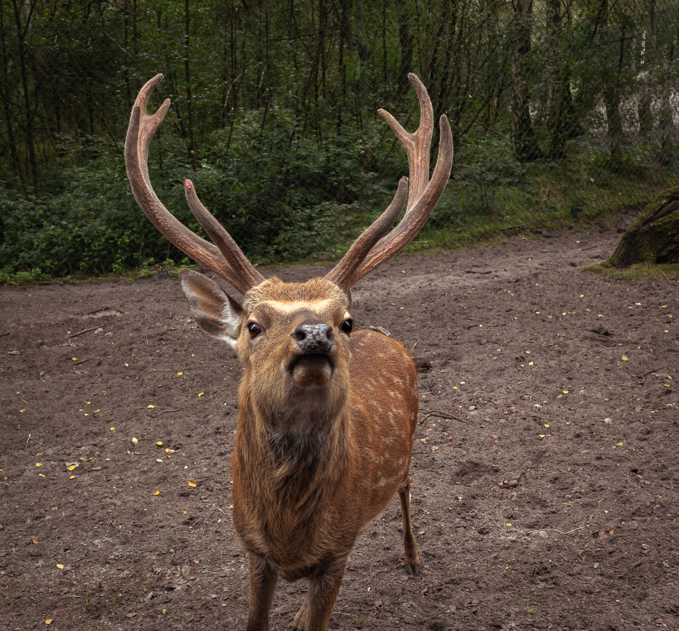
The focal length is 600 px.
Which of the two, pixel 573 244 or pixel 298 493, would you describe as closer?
pixel 298 493

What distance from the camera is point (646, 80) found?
1002 centimetres

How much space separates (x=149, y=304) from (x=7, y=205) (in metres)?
3.46

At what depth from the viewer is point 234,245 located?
2576 millimetres

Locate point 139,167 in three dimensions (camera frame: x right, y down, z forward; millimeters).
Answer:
(-956, -707, 2859)

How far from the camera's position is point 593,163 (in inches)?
392

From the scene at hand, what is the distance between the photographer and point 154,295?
723 cm

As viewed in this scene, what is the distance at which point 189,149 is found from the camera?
9.17 metres

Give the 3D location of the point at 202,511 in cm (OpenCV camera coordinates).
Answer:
(-83, 119, 364)

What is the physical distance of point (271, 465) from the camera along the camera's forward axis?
2252mm

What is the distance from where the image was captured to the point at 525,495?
3.64 meters

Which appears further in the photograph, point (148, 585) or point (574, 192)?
point (574, 192)

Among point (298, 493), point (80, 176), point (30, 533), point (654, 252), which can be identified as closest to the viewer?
point (298, 493)

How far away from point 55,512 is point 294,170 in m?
6.23

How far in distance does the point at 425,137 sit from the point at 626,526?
2387mm

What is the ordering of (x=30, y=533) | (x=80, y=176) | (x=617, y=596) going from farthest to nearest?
(x=80, y=176), (x=30, y=533), (x=617, y=596)

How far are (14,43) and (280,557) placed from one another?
10.3 metres

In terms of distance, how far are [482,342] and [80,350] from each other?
12.8ft

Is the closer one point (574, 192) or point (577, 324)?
point (577, 324)

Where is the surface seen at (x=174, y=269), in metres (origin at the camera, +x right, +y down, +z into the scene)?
(-2.22, -0.62, 8.06)

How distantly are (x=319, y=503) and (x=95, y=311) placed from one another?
17.0 ft

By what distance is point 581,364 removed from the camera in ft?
16.9

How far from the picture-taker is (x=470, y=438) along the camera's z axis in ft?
14.1
